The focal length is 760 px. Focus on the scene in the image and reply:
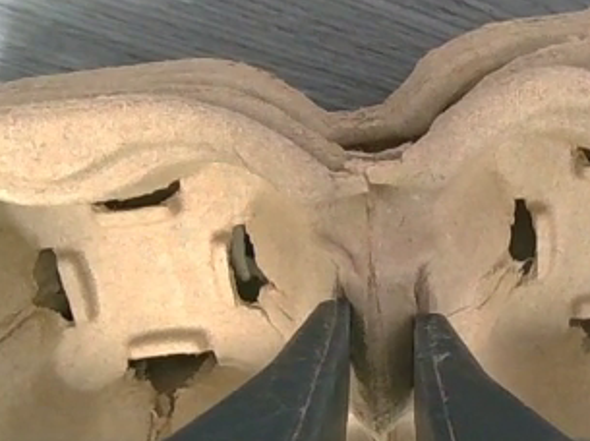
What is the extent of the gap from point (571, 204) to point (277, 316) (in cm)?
7.4

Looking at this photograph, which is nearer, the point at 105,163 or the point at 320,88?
the point at 105,163

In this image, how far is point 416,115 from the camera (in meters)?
0.166

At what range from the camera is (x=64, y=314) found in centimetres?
19.1

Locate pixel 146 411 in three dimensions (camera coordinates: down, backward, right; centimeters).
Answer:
(4.8, -19.4, -3.7)

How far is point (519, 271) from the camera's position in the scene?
0.577 ft

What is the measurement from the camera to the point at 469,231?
0.157 meters

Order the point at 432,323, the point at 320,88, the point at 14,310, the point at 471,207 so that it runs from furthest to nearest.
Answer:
1. the point at 320,88
2. the point at 14,310
3. the point at 471,207
4. the point at 432,323

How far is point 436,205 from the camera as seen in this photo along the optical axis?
14.1 cm

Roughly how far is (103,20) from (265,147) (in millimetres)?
94

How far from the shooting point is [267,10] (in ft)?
0.693

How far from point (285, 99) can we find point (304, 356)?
7.1 cm

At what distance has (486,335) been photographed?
0.579 feet

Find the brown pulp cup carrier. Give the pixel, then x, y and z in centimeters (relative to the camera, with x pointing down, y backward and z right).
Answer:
(374, 217), at (-0.1, -14.0, 1.5)

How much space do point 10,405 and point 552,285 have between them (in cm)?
12.4

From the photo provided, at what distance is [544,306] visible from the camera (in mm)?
177

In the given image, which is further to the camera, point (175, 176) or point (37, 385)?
point (37, 385)

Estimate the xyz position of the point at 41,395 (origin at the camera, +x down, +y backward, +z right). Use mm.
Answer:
(40, -181, -57)
